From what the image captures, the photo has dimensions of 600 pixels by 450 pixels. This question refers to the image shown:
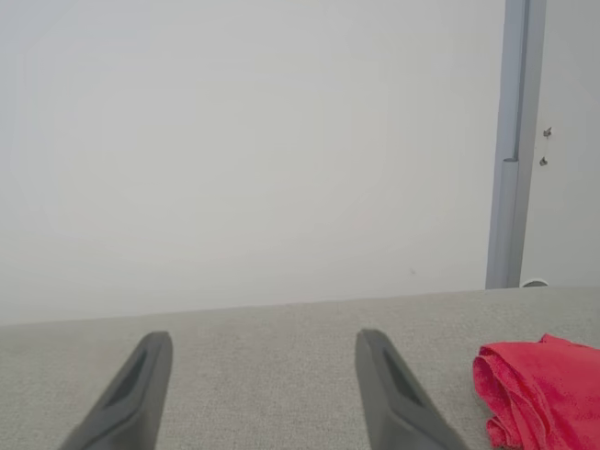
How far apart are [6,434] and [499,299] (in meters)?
0.469

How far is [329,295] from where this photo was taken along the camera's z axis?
2.339ft

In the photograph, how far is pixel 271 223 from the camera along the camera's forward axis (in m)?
0.675

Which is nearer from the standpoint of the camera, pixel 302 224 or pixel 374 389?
pixel 374 389

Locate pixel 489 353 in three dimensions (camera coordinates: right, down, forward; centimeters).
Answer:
(13.3, 9.0, 32.3)

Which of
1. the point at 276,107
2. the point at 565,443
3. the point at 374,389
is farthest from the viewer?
the point at 276,107

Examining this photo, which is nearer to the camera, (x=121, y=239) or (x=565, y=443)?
(x=565, y=443)

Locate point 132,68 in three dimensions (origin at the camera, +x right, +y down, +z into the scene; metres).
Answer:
(-0.221, -0.208, 0.597)

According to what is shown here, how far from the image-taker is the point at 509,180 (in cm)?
68.4

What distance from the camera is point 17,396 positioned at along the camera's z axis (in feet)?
1.209

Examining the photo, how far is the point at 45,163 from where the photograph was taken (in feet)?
2.070

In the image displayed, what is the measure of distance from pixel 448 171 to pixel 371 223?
126 millimetres

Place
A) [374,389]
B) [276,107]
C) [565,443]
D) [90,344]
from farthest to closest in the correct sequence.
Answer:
1. [276,107]
2. [90,344]
3. [565,443]
4. [374,389]

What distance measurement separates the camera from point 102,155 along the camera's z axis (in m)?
0.631

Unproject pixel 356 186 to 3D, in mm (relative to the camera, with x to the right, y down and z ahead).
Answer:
(80, -53, 661)

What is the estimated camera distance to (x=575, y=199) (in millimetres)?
718

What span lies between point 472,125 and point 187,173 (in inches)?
15.50

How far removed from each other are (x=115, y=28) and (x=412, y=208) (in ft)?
1.540

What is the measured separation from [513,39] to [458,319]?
0.382m

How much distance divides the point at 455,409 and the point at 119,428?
29.4 cm

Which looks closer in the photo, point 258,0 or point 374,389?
point 374,389

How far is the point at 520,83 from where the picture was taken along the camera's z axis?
630 millimetres

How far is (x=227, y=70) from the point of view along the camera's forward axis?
60.4 centimetres
